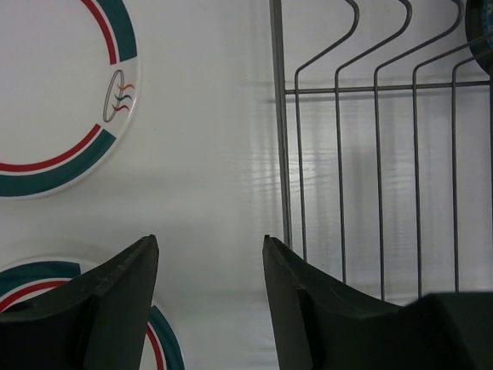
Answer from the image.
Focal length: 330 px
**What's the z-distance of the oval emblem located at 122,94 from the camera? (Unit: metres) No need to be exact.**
Approximately 0.25 metres.

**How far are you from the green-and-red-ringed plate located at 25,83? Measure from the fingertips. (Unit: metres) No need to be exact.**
I'd put it at 0.21 metres.

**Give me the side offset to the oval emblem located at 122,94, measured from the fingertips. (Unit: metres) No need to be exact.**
0.07 metres to the left.

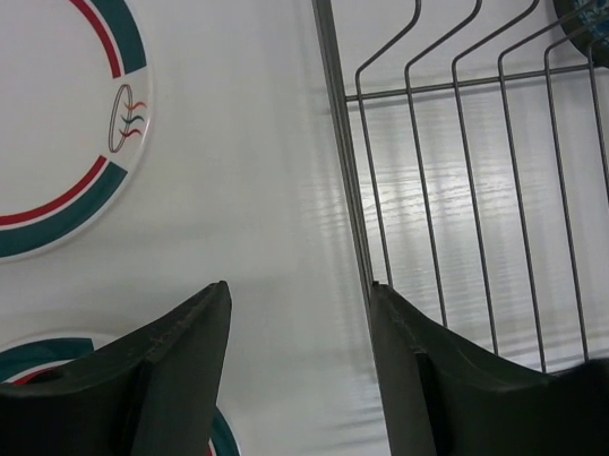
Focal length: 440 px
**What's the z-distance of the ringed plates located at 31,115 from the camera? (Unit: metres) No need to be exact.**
Approximately 0.26 metres.

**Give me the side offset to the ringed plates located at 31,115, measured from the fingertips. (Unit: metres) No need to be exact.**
0.16 metres to the left.

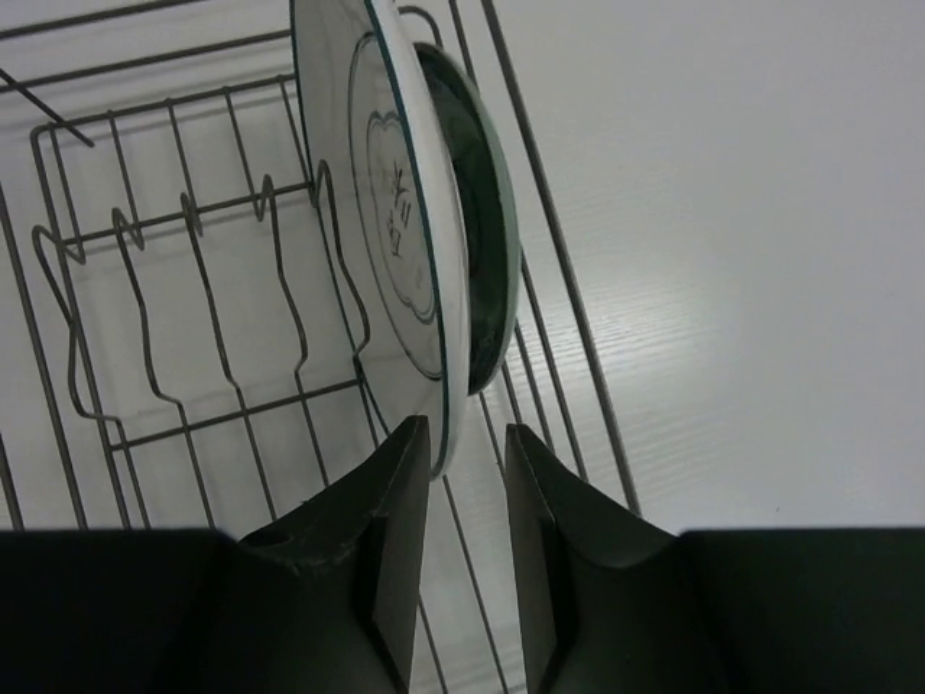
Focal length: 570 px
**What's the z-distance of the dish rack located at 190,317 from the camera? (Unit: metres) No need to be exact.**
Approximately 0.31 metres.

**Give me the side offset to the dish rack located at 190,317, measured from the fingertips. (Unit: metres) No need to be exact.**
0.15 metres to the left.

